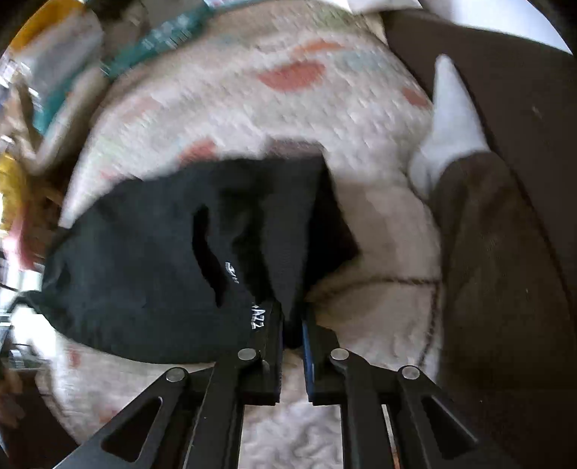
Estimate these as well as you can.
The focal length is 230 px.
The difference in camera distance, the white sock at x=449, y=128 minus the spot at pixel x=311, y=338, is 9 cm.
For the spot at pixel x=328, y=422 versus the pants at x=148, y=274, the deeper object is the pants at x=148, y=274.
The z-distance from the camera to the spot at pixel x=156, y=86 is 37 cm.
Looking at the spot at pixel x=313, y=71 and the spot at pixel x=350, y=381, what sits nearer the lens is the spot at pixel x=350, y=381.
Measured from the camera, the spot at pixel x=409, y=264 is 16 cm away.
